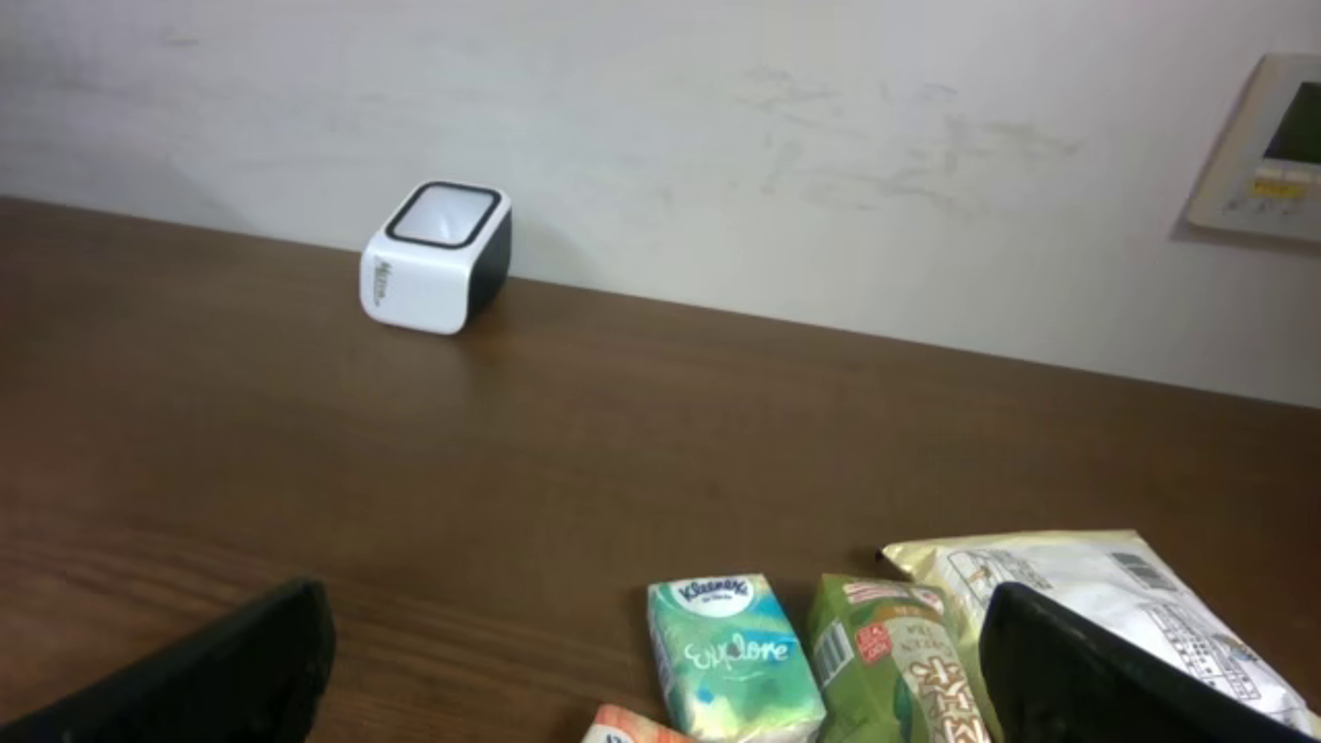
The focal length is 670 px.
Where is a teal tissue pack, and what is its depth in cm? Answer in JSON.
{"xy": [735, 673], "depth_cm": 25.7}
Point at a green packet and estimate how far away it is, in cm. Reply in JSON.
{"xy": [892, 677], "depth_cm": 23.7}
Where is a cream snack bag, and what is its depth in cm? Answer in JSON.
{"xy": [1099, 570], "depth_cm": 29.7}
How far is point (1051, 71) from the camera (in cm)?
50.1
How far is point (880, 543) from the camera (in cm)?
37.5
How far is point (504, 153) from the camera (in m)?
0.603
